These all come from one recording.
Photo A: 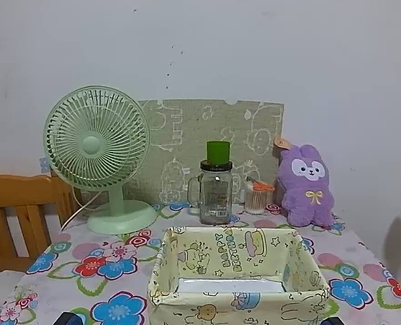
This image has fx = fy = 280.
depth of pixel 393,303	34 centimetres.
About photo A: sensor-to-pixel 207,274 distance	41 centimetres.
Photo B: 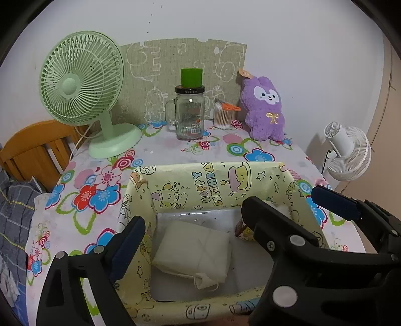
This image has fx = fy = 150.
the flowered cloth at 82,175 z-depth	30 centimetres.
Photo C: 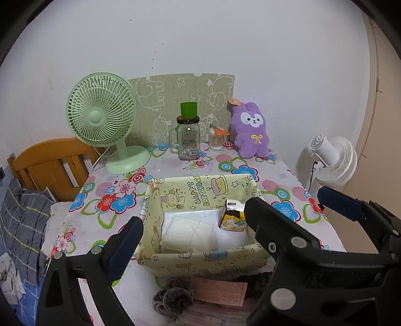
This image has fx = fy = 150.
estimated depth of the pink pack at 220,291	18 centimetres.
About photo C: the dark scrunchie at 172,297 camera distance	15 centimetres.
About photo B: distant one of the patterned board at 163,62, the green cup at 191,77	The patterned board.
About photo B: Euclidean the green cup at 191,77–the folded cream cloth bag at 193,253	35 centimetres.
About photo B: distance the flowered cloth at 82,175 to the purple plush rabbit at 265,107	52 centimetres.
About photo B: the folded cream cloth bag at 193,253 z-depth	16 centimetres.
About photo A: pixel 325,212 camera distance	63 centimetres.
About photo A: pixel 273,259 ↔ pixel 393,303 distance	23 centimetres.
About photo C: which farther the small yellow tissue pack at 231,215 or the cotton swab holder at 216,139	The cotton swab holder.
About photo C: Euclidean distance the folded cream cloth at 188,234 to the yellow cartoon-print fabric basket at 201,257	10 centimetres.
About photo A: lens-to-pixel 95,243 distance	55 centimetres.
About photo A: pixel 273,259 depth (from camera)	40 centimetres.
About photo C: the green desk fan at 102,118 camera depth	31 centimetres.
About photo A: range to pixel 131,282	42 centimetres.
